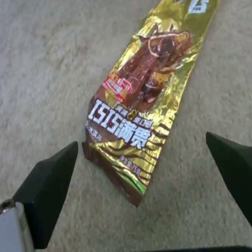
Estimate depth: the spot at pixel column 76, row 228. (Unit: cm)
Answer:
15
How far from the camera would you say the spot at pixel column 117, row 64 is? (Unit: cm)
Answer:
18
How far is it from the spot at pixel column 173, row 197 over to the gold-brown snack wrapper @ column 140, row 105? (Unit: cm)
Answer:
7
Along the viewing direction, how far away is the spot at pixel column 173, row 197? (Unit: cm)
Answer:
15
